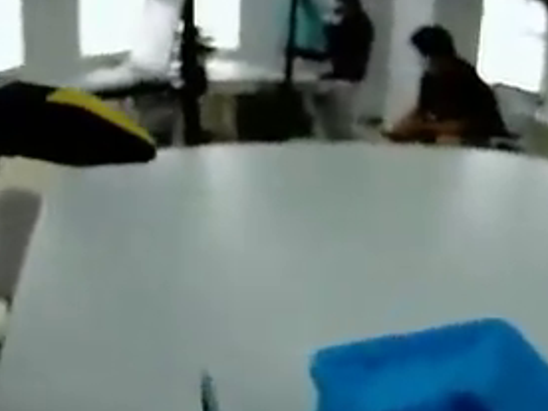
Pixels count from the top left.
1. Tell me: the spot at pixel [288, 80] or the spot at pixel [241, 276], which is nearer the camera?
the spot at pixel [241, 276]
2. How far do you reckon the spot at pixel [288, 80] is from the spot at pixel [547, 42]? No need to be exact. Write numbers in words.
four hundred ninety-eight centimetres
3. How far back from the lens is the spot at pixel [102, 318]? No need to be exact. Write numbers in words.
twenty-seven centimetres
